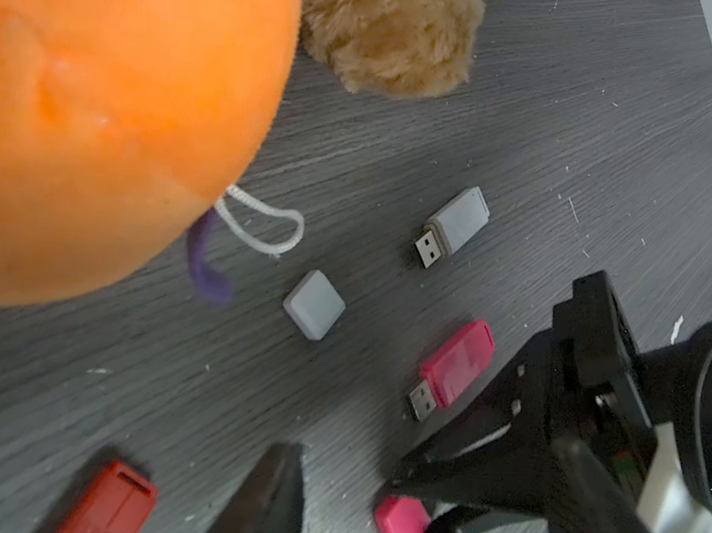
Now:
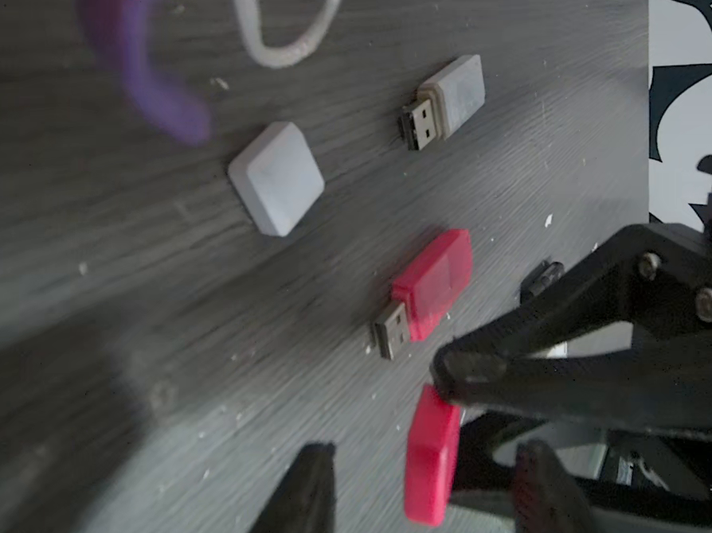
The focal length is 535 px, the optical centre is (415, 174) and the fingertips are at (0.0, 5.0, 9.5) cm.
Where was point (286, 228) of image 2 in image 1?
[320, 335]
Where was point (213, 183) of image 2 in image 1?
[275, 313]
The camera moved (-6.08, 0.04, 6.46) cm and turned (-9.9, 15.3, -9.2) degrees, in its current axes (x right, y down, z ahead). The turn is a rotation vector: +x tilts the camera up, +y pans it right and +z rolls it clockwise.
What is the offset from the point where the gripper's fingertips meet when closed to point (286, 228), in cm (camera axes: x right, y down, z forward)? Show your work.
Same point in image 1: (320, 335)
Lens distortion: small
With the camera's turn undone = (320, 335) rotated by (9.9, -15.3, 9.2) degrees = (149, 218)
Parallax in x = 149 - 286 = -137 px
Pixels from centre = 149 - 415 = -266 px
Depth = (focal length * move right - pixels from centre * move ahead) / parallax = (535 * (-6.08) - (-266) * 6.46) / (-137) = (-3252.8 - (-1718.36)) / (-137) = -1534.44 / (-137) = 11.2 cm
Right of the camera = (x - centre x) * depth / focal length = (286 - 415) * 11.2 / 535 = -2.7 cm
Down from the camera = (y - centre y) * depth / focal length = (228 - 174) * 11.2 / 535 = 1.1 cm
From the fingertips = (right, down, depth) - fingertips = (-2.7, 1.1, 11.2) - (0.0, 5.0, 9.5) = (-2.7, -3.9, 1.7) cm
If I closed now, would that point be between the fingertips? no
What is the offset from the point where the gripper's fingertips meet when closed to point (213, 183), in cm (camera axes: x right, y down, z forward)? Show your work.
Same point in image 1: (275, 313)
Lens distortion: small
With the camera's turn undone = (275, 313) rotated by (9.9, -15.3, 9.2) degrees = (98, 190)
Parallax in x = 98 - 213 = -115 px
Pixels from centre = 98 - 415 = -317 px
Depth = (focal length * move right - pixels from centre * move ahead) / parallax = (535 * (-6.08) - (-317) * 6.46) / (-115) = (-3252.8 - (-2047.82)) / (-115) = -1204.98 / (-115) = 10.5 cm
Right of the camera = (x - centre x) * depth / focal length = (213 - 415) * 10.5 / 535 = -4.0 cm
Down from the camera = (y - centre y) * depth / focal length = (183 - 174) * 10.5 / 535 = 0.2 cm
From the fingertips = (right, down, depth) - fingertips = (-4.0, 0.2, 10.5) - (0.0, 5.0, 9.5) = (-4.0, -4.8, 1.0) cm
If I closed now, would that point be between the fingertips? no
